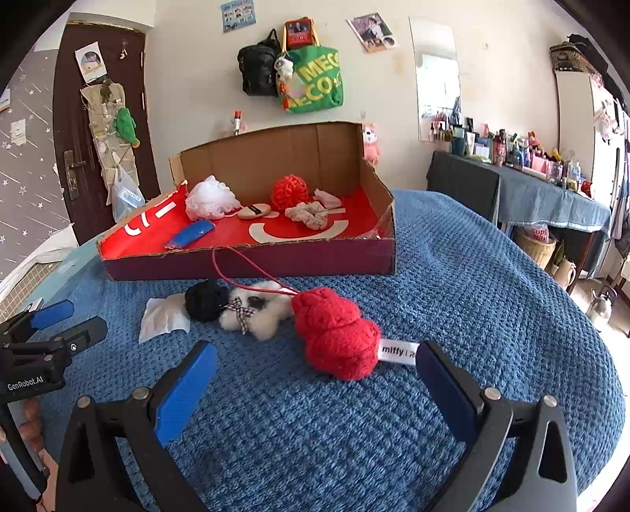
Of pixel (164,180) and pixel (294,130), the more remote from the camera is pixel (164,180).
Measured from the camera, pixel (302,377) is 13.6 cm away.
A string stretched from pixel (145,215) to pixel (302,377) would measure 36.3 cm.
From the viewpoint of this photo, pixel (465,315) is 16.0 cm away.
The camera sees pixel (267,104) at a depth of 111.0 cm.
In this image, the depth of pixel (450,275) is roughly 20.6 cm.
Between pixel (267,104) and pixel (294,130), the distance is 105.3 cm.
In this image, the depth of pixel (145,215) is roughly 31.8 cm.
